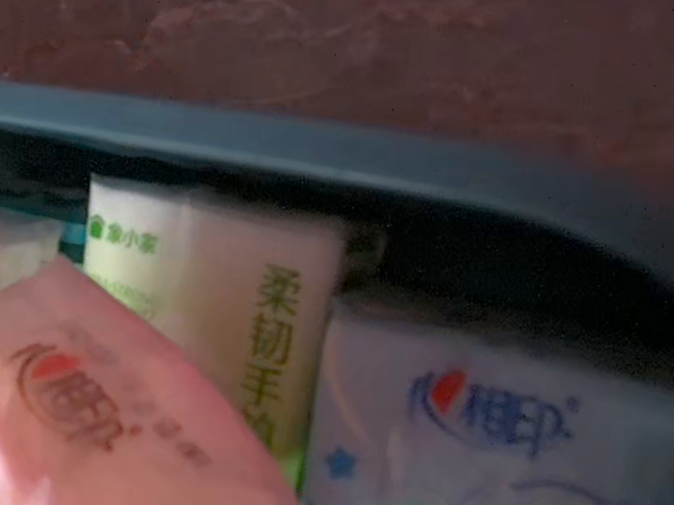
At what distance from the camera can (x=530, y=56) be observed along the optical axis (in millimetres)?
132

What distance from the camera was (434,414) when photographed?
0.107 meters

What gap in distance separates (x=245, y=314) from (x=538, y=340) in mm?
44

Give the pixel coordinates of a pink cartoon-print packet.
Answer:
(106, 476)

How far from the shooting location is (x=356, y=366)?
110 millimetres

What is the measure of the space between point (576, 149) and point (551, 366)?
1.66 inches

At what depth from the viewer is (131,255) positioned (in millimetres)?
122

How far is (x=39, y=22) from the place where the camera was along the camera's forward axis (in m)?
0.165

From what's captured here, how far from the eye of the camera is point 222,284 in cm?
11.7

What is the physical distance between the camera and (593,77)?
5.10 inches

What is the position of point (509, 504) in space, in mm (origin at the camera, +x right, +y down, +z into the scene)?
(23, 34, 105)

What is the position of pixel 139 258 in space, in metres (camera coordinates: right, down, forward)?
(-0.038, 0.001, 0.122)

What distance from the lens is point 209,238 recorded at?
0.118 metres
